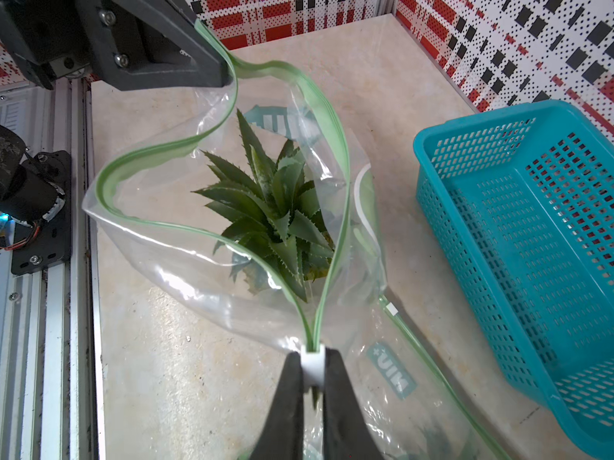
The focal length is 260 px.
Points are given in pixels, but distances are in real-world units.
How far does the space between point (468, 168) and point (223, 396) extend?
0.483 m

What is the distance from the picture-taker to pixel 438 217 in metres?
0.365

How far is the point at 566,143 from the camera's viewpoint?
1.242 ft

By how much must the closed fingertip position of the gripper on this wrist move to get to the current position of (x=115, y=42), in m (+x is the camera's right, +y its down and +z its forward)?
(-0.112, -0.150, 0.051)

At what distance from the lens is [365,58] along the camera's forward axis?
575mm

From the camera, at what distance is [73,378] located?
0.325 meters

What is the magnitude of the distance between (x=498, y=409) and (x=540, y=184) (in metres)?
0.335

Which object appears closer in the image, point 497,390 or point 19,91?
point 497,390

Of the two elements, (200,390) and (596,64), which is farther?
(596,64)

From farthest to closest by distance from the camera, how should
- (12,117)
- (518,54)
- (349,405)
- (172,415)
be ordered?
(12,117) > (518,54) > (172,415) > (349,405)

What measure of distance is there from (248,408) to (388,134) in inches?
18.40

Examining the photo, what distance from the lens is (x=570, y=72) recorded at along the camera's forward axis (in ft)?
1.267

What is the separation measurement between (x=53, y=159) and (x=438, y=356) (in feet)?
2.188

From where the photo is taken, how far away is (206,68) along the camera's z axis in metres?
0.151

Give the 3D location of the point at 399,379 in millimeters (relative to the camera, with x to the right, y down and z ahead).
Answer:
(117, 177, 327)

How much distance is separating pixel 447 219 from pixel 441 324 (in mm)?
136

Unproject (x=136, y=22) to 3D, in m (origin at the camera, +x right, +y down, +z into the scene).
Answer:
(-0.101, -0.115, 0.152)

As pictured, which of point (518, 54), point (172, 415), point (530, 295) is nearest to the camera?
point (172, 415)

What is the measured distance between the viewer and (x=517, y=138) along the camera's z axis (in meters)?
0.407

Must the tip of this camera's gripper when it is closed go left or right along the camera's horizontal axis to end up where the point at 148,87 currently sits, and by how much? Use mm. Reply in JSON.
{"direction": "left", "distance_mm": 105}

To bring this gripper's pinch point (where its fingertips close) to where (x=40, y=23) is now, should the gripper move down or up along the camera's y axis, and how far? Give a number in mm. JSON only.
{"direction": "up", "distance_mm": 149}

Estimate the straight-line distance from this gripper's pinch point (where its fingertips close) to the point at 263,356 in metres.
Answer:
0.269

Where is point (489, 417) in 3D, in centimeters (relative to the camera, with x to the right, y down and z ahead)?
(22.1, 21.2, 31.2)

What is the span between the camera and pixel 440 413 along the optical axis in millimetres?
314

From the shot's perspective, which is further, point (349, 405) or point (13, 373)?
point (13, 373)

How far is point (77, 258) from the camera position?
38.3cm

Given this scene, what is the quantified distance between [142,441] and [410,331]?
13.64 inches
